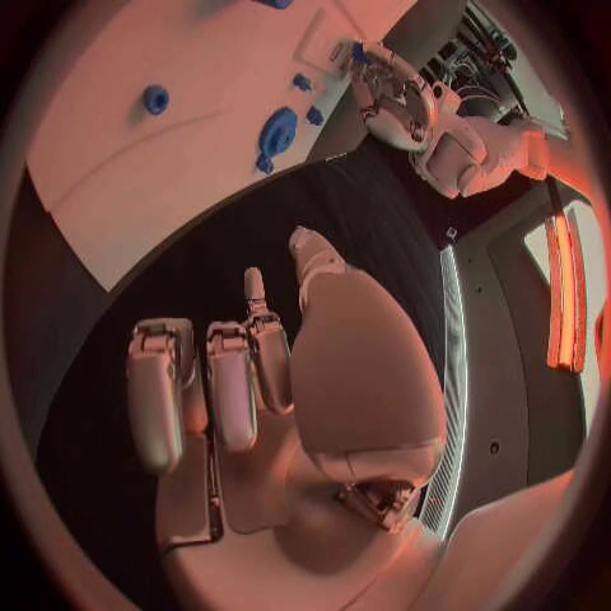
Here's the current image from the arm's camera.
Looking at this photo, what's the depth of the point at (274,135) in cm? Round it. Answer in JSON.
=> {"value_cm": 17}
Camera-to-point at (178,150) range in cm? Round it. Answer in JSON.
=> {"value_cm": 10}
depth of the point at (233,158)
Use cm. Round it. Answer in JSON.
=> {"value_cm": 17}
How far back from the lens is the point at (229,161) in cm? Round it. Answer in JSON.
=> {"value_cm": 17}
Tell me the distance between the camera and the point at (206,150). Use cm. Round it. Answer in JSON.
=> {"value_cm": 13}
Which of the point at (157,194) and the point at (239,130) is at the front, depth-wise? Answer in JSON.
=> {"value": "point at (157,194)"}
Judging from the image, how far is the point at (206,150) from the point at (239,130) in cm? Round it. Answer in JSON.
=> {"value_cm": 4}
